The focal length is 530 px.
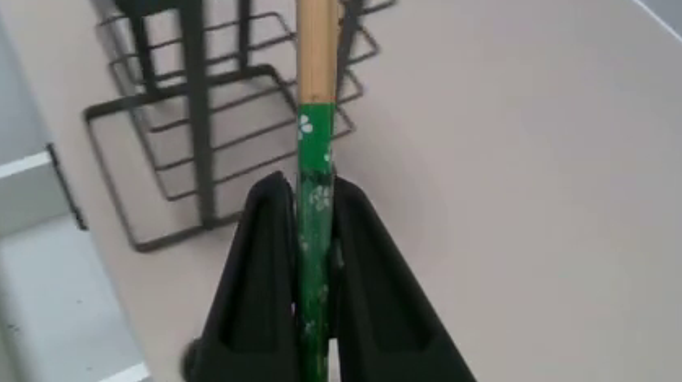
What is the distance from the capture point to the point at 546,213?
1.294 ft

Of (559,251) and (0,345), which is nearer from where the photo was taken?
(559,251)

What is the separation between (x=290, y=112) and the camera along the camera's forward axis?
372 millimetres

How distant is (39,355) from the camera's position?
615 mm

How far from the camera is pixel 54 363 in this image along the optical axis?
61.2 cm

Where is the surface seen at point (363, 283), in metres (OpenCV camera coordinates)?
(0.004, 0.017, 0.099)

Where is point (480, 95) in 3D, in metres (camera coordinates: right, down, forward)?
(0.107, -0.074, 0.434)

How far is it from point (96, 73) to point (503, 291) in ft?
1.01

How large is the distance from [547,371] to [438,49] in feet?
0.83

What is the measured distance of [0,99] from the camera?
107.4 centimetres

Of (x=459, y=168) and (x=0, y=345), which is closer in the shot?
(x=459, y=168)

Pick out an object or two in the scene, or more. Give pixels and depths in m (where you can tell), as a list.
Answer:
- rack (194, 60): 0.200 m
- chopstick (316, 93)

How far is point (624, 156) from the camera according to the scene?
0.44m

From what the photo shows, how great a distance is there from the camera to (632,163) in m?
0.44

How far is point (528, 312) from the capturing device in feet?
1.16

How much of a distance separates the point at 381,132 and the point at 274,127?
0.08 metres

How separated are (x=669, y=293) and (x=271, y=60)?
0.32 meters

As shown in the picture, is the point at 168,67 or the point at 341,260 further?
the point at 168,67
